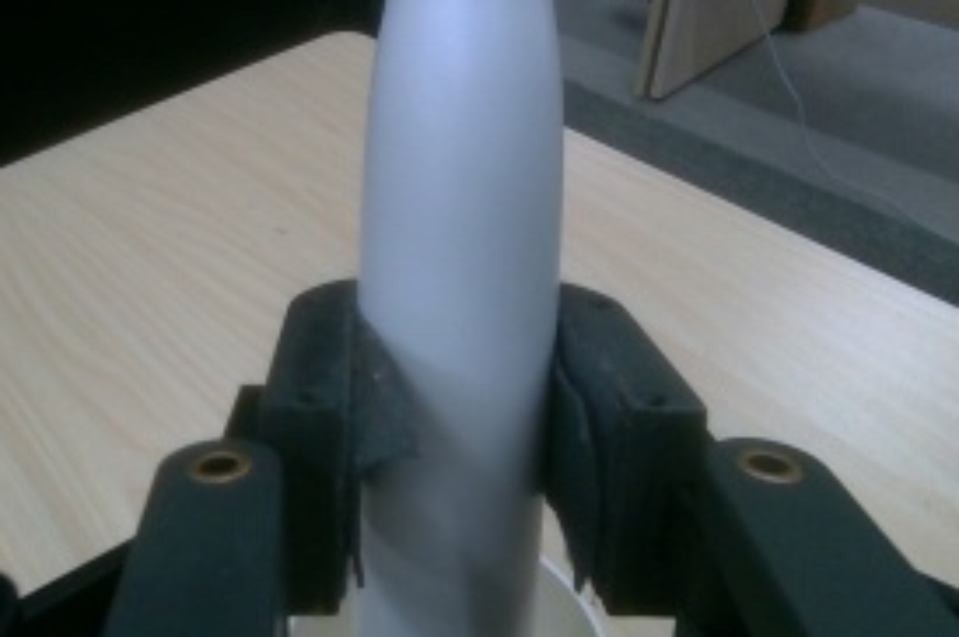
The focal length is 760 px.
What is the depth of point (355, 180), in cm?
47.8
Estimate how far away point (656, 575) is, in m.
0.076
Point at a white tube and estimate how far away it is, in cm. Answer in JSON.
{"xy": [463, 166], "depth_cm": 8.4}
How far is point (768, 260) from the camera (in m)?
0.409
